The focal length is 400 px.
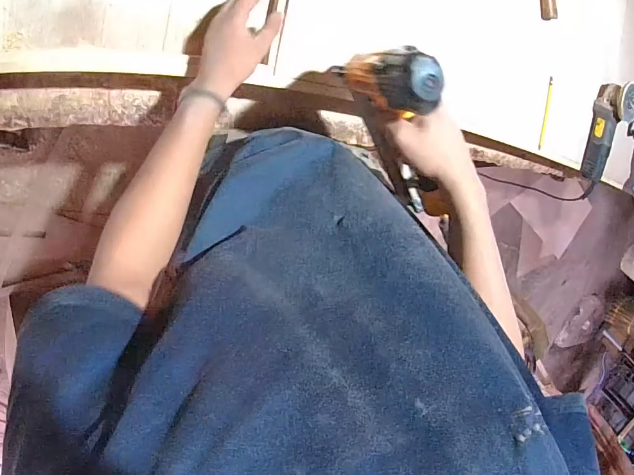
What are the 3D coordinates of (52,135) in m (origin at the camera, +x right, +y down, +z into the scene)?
(-0.858, -0.350, 1.059)

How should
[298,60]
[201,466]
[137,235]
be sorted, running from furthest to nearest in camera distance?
[298,60], [137,235], [201,466]

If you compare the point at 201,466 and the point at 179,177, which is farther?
the point at 179,177

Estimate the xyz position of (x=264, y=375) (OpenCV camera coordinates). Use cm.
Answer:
(-2.9, 8.0, 21.8)

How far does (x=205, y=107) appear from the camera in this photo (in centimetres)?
40.0

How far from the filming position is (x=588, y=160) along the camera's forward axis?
789 mm

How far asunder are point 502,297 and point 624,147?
93.9 centimetres

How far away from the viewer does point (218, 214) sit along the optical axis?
38.0 cm

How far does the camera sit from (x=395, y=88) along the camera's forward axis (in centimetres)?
34.2

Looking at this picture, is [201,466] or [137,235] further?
[137,235]

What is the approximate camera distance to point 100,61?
1.439ft

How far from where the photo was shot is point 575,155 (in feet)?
2.568

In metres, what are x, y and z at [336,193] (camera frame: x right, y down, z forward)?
(0.018, -0.040, 0.359)

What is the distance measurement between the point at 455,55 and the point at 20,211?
1.380m

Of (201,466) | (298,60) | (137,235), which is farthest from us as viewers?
(298,60)

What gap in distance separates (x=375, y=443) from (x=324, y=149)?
283 mm

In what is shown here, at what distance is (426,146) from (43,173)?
1.252 m

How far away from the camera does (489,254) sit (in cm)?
38.2

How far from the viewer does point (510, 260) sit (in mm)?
2035

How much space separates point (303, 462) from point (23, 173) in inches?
53.84

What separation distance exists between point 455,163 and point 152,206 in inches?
12.03

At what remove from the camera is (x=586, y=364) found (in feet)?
10.612
